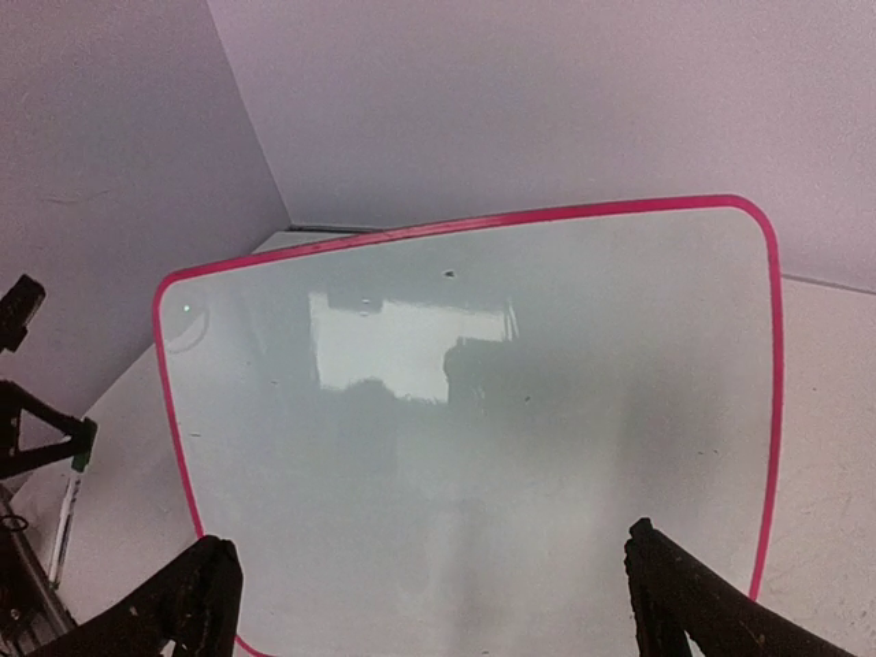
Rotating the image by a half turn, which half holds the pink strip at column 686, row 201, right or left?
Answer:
Left
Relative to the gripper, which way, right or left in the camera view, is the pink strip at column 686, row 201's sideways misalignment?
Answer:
Right
